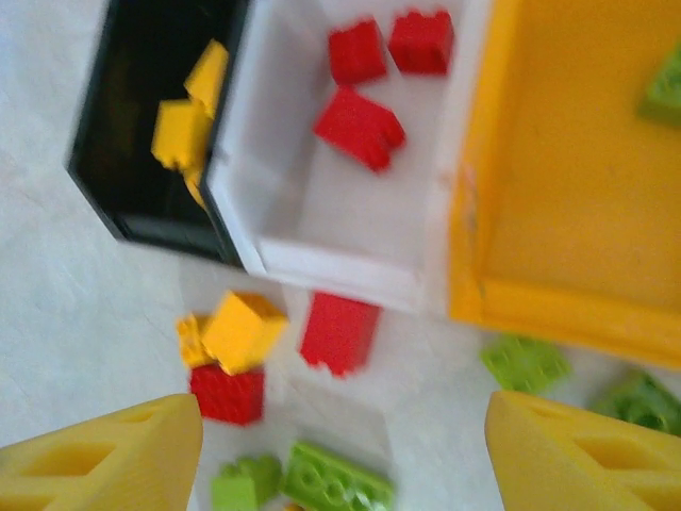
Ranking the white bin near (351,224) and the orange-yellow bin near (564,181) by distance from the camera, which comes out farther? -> the white bin
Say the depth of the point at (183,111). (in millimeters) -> 288 mm
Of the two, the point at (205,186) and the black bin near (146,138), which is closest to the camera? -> the point at (205,186)
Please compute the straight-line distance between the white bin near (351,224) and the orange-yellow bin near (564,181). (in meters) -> 0.120 m
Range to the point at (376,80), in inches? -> 10.5 in
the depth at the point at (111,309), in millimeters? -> 342 mm
